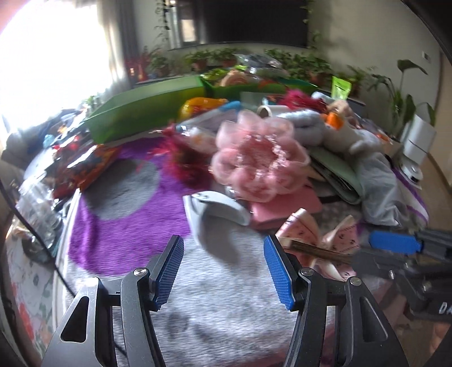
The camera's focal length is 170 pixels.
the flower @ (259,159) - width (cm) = 8.6
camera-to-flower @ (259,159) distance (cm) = 16.1
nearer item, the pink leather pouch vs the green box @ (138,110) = pink leather pouch
